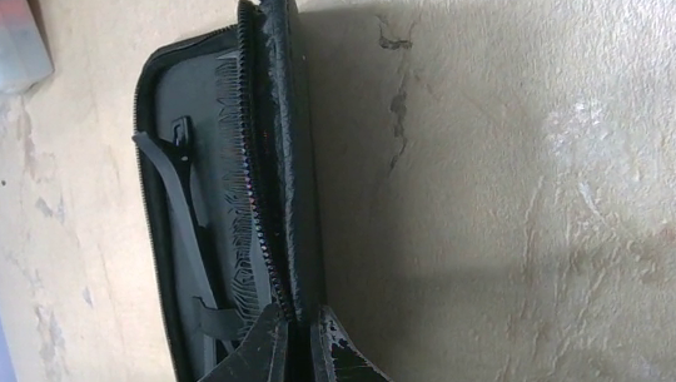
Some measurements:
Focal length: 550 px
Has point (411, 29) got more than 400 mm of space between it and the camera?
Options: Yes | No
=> No
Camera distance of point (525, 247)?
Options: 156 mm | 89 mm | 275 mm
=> 156 mm
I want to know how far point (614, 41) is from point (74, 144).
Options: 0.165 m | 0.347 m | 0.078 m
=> 0.347 m
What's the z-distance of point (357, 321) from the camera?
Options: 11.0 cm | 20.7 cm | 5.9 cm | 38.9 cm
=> 20.7 cm
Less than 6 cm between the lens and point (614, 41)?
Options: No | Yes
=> No
